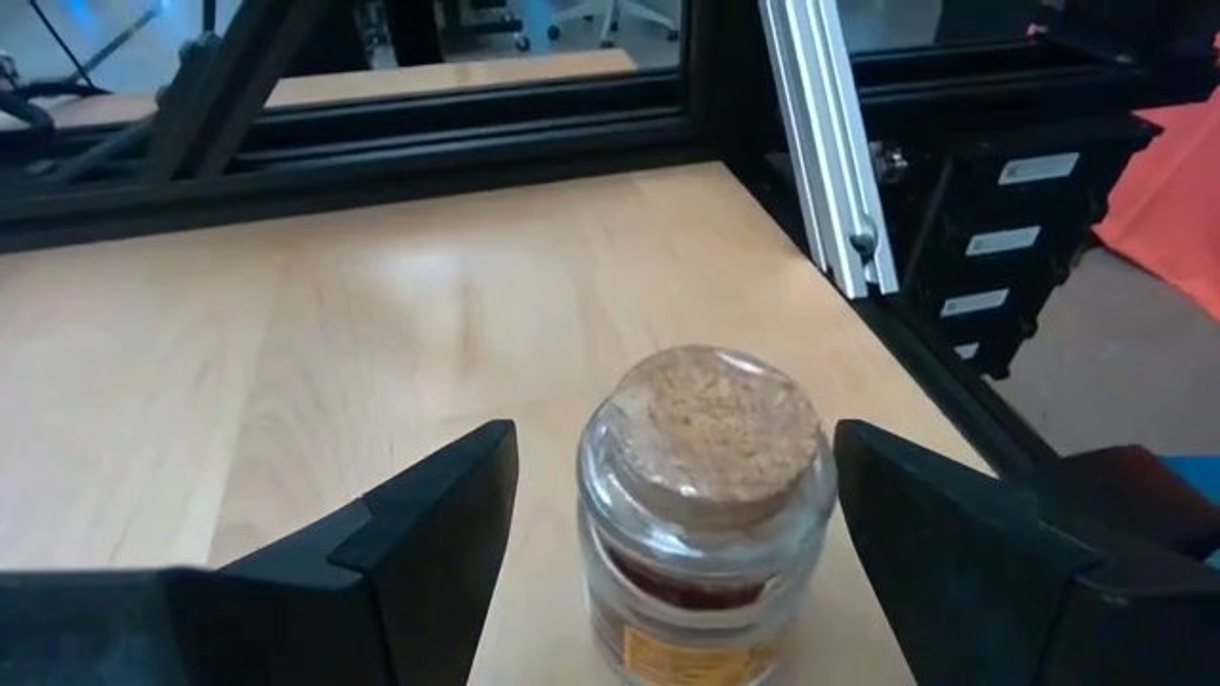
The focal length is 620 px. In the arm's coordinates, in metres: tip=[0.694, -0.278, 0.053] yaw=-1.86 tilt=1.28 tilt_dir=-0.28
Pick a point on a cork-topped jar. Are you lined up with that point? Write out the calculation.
Cork-topped jar: at (706, 500)
Where the gripper would land if it went straight down: (672, 456)
Offset right in the image ≈ 0.002 m
Offset up in the image ≈ -0.024 m
Image right, in the arm's axes = (cos(yaw), sin(yaw)) = (cos(-1.86), sin(-1.86)) = (-0.285, -0.958)
Image up, in the arm's axes = (-sin(yaw), cos(yaw)) = (0.958, -0.285)
Move = offset right × image right + offset up × image up = 0.002 × (-0.285, -0.958) + (-0.024) × (0.958, -0.285) = (-0.024, 0.005) m
Target = tip + move = (0.694, -0.278) + (-0.024, 0.005) = (0.670, -0.273) m
Length of the move = √((-0.024)² + 0.005²) = 0.025 m
Lined up (within 0.02 m)? 0.025 ≥ 0.02, so no
